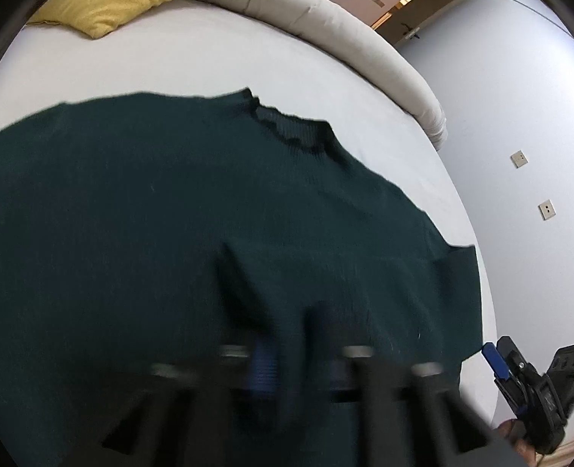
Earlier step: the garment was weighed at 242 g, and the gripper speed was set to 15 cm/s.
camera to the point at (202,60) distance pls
~20.5 centimetres
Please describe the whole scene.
A dark, long-sleeved garment lies on a white surface, with one sleeve bent across its front. A pale wall with two small square fixtures stands to the right, and a small yellowish-brown area is visible at the upper left. Dark mechanical parts, some of them blurred, appear along the bottom and at the lower right.
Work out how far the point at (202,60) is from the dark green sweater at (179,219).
~22.0 centimetres
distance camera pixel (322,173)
~19.9 centimetres
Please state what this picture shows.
The picture shows a dark garment with a visible ribbed neckline spread out on a white surface, with parts of a dark gripper visible at the edge of the view.
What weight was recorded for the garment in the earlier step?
The recorded weight of the garment was 242 g.
